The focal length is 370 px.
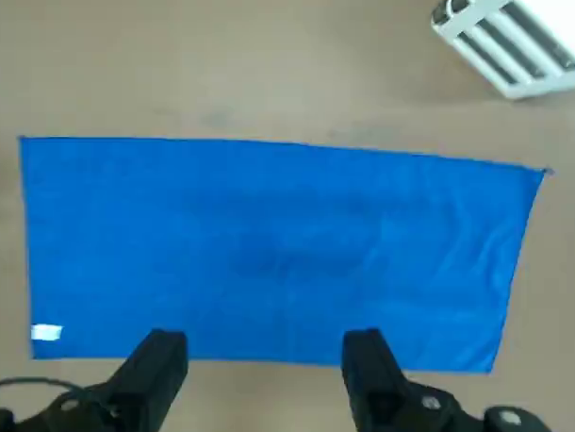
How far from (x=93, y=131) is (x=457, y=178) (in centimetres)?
52.6

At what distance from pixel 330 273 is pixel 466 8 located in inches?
14.88

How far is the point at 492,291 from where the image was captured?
56.2cm

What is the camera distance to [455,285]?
0.56 meters

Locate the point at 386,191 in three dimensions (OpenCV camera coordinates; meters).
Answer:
(0.145, -0.035, 0.530)

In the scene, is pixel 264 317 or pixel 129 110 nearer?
pixel 129 110

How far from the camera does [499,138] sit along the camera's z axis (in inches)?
20.55

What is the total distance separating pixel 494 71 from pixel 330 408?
570 mm

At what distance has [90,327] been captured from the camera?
0.57 metres

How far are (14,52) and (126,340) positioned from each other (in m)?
0.44

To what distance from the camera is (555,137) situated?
20.52 inches

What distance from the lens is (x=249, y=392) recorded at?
1.957ft

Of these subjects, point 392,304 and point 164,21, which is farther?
point 392,304

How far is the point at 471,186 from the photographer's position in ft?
1.74

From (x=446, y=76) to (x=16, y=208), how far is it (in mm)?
650

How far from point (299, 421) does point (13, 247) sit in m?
0.53

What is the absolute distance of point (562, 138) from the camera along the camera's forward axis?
0.52m

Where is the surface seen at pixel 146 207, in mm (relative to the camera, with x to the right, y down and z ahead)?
(-205, -12, 531)

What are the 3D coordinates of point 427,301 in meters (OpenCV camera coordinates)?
(0.219, 0.133, 0.564)

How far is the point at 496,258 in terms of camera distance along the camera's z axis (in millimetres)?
551

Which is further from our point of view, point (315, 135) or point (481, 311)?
point (481, 311)
